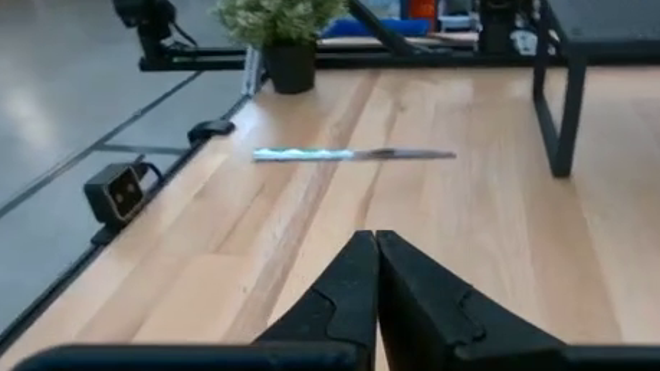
**Question:** If I'm looking through this camera, how far away is the spot at pixel x=56, y=217?
**Answer:** about 2.03m

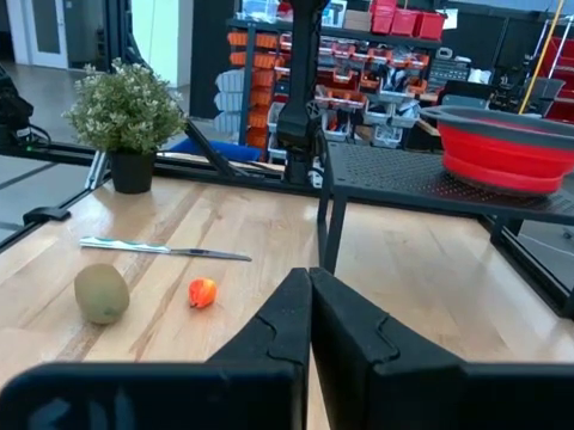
**Question:** If I'm looking through this camera, how far away is the spot at pixel x=340, y=190?
**Answer:** about 0.44m

